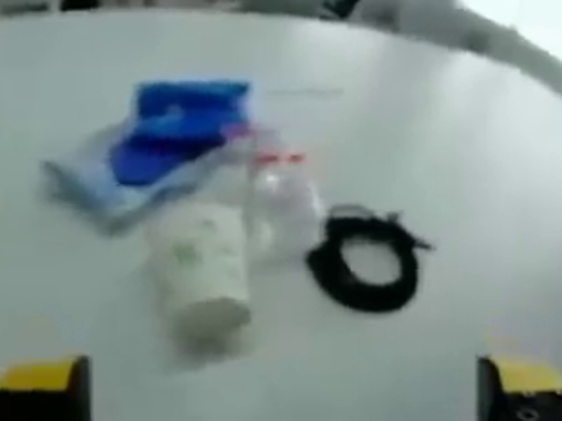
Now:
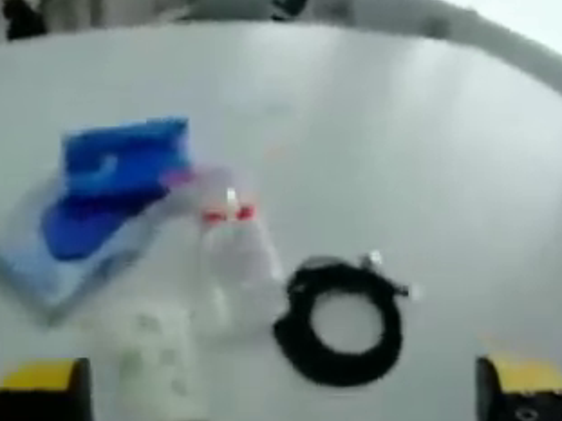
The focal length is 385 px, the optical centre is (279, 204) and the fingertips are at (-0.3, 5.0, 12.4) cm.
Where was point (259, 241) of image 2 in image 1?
[305, 182]
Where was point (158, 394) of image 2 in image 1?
[212, 277]
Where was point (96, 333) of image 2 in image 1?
[153, 241]
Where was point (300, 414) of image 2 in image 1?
[326, 328]
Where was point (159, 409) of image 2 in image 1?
[213, 288]
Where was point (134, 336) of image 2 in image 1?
[195, 233]
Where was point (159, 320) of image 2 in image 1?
[217, 225]
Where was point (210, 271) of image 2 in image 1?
[258, 205]
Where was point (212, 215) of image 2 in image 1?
[266, 158]
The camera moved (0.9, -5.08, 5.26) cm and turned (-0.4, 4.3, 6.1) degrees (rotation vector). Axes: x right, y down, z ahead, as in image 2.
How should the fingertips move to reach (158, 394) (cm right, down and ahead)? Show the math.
Same point in image 1: (212, 277)
Lens distortion: too large to triangulate
Depth ≈ 17.4 cm
Right of the camera ≈ -6.3 cm
Down from the camera ≈ 9.8 cm
From the fingertips = (right, down, depth) - fingertips = (-6.3, 9.8, 17.4) - (-0.3, 5.0, 12.4) = (-6.0, 4.8, 5.0) cm
Would closing now pinch that exact spot? no
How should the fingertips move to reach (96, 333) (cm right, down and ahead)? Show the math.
Same point in image 1: (153, 241)
Lens distortion: too large to triangulate
Depth ≈ 24.7 cm
Right of the camera ≈ -13.3 cm
Down from the camera ≈ 9.4 cm
From the fingertips = (right, down, depth) - fingertips = (-13.3, 9.4, 24.7) - (-0.3, 5.0, 12.4) = (-13.0, 4.4, 12.3) cm
Would closing now pinch that exact spot? no
